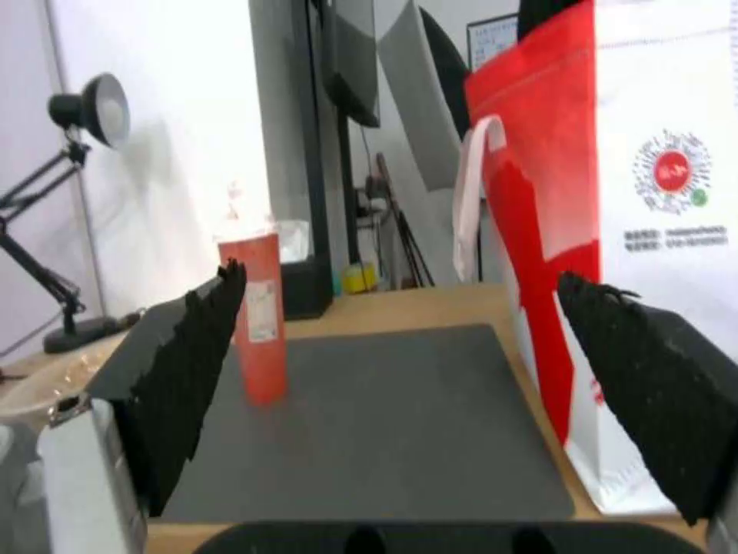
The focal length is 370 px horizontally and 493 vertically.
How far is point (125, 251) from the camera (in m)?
1.05
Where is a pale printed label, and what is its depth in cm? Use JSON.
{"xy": [260, 293], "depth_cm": 47.8}
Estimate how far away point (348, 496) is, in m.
0.34
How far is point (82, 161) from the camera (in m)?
0.85
